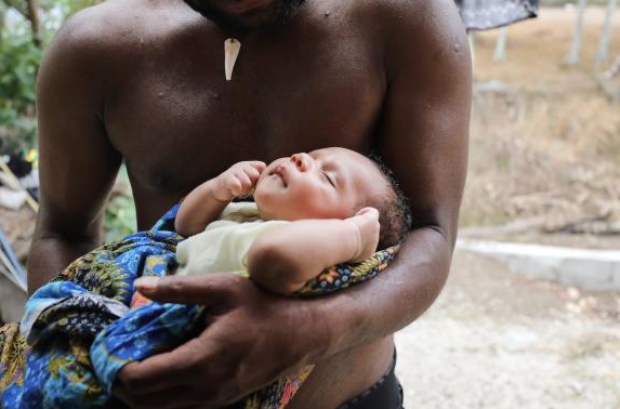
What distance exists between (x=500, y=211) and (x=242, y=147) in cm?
749

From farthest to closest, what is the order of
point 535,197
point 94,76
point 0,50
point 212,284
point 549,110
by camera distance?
1. point 549,110
2. point 535,197
3. point 0,50
4. point 94,76
5. point 212,284

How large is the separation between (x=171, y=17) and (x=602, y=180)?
846cm

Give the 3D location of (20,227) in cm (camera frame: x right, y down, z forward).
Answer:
(-179, 14, 479)

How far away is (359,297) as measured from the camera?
113 centimetres

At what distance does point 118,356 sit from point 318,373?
0.53 metres

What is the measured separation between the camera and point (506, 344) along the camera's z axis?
5384mm

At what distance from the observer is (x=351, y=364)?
5.04ft

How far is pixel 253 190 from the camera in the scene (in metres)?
1.39

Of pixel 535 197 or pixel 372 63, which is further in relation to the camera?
pixel 535 197

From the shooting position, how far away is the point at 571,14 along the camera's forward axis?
17.5 meters

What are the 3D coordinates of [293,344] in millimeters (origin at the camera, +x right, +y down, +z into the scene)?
(-21, 184, 1020)

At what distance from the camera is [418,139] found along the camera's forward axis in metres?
1.36

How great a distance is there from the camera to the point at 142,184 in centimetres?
156

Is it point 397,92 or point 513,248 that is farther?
point 513,248

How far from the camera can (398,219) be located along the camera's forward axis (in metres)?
1.37

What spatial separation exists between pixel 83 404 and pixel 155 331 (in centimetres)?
14

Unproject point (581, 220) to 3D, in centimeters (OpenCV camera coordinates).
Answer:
(294, 17, 816)

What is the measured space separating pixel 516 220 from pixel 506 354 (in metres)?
3.47

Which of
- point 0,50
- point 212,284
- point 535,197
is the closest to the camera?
point 212,284

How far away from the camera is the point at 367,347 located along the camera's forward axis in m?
1.55

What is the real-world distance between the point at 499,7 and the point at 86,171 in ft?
14.8

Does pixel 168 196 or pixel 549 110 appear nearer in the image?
pixel 168 196
